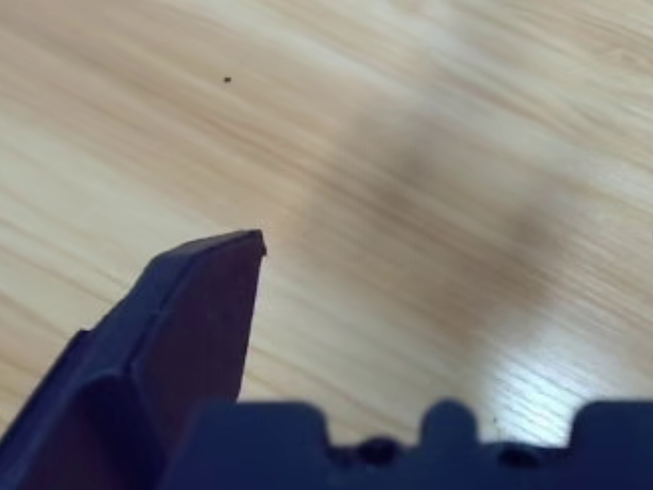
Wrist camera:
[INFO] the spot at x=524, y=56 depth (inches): 9.5
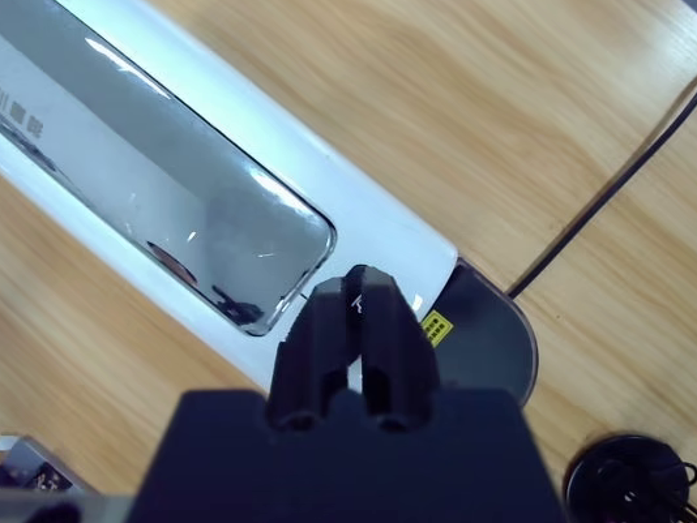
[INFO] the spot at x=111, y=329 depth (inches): 14.4
